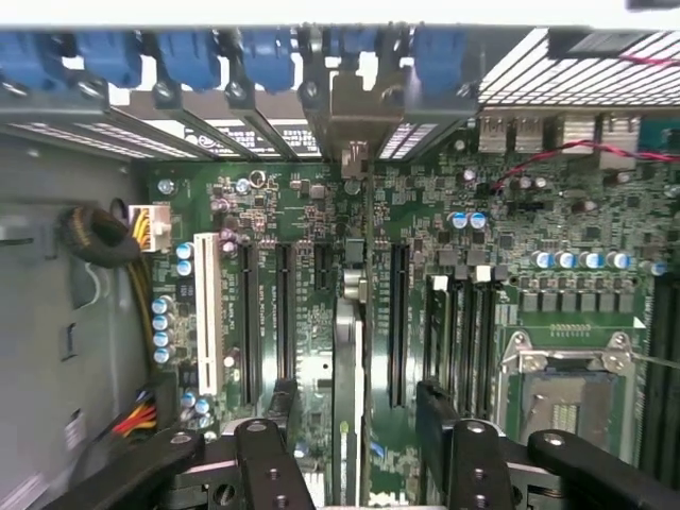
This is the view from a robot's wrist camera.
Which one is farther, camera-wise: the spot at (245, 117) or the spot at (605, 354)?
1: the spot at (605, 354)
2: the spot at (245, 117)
1: the spot at (605, 354)
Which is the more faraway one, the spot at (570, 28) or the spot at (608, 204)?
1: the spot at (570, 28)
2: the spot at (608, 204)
2: the spot at (608, 204)
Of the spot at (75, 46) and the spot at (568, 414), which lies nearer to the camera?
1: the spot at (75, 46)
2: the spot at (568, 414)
1: the spot at (75, 46)
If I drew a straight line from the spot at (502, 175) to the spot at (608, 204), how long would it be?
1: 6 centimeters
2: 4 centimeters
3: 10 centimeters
1: 6 centimeters
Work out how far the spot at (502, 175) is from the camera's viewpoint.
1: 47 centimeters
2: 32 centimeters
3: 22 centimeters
3: 22 centimeters
